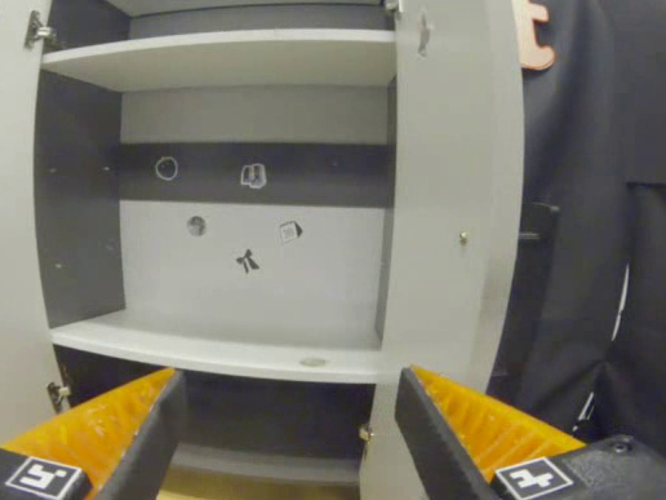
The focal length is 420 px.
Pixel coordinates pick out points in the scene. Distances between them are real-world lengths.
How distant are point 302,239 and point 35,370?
515 millimetres

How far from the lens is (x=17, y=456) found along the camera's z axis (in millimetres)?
65

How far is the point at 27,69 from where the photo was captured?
37.3 cm

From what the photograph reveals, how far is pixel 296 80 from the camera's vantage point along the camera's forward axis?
595 millimetres

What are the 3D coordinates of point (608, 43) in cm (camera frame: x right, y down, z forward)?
(82.9, -64.1, 86.1)

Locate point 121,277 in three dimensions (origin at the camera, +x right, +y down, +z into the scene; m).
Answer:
(-0.415, 0.068, 0.744)

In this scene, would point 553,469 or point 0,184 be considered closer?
point 553,469

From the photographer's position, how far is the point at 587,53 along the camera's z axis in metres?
0.879

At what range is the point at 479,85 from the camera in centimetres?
18.4

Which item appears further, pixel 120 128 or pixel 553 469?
pixel 120 128

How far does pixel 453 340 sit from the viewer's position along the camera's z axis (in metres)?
0.222

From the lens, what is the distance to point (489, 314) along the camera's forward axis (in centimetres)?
18.6

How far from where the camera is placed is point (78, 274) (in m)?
0.583

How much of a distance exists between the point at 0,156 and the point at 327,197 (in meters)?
0.529

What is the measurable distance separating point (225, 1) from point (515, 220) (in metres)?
0.665

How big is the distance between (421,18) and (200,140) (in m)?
0.530

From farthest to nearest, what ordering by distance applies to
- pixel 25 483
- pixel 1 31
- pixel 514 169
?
pixel 1 31
pixel 514 169
pixel 25 483

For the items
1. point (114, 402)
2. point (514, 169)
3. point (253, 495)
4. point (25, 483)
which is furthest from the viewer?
point (253, 495)

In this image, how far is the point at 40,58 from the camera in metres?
0.390

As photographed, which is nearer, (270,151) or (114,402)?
(114,402)

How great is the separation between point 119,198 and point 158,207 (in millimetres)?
81

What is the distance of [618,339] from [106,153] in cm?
140.5

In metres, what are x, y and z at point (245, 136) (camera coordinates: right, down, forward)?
(-0.153, -0.229, 0.700)
